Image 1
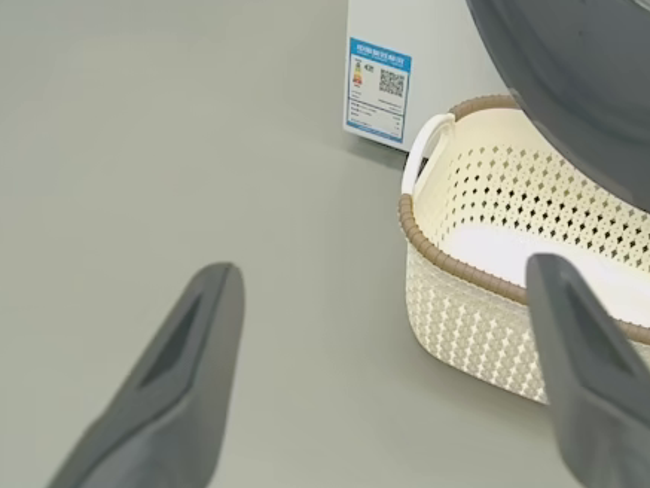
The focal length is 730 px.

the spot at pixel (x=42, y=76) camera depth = 826 mm
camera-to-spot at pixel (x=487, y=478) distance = 533 mm
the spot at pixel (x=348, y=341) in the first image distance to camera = 604 mm
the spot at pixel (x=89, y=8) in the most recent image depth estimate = 923 mm
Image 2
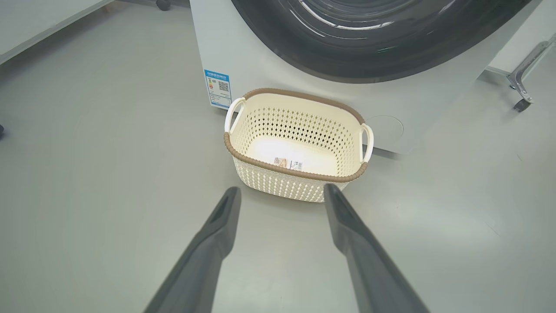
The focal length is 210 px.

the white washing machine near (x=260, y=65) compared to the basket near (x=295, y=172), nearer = the basket
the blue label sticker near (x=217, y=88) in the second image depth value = 547 mm
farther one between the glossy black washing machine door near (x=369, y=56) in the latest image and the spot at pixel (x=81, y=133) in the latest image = the spot at pixel (x=81, y=133) in the latest image
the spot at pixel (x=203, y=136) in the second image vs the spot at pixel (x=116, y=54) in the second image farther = the spot at pixel (x=116, y=54) in the second image
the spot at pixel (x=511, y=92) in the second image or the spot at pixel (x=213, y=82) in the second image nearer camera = the spot at pixel (x=213, y=82) in the second image
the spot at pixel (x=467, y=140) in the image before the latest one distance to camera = 615 mm
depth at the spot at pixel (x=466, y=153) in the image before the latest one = 625 mm
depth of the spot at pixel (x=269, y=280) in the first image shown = 642 mm
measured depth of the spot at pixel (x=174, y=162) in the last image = 506 mm
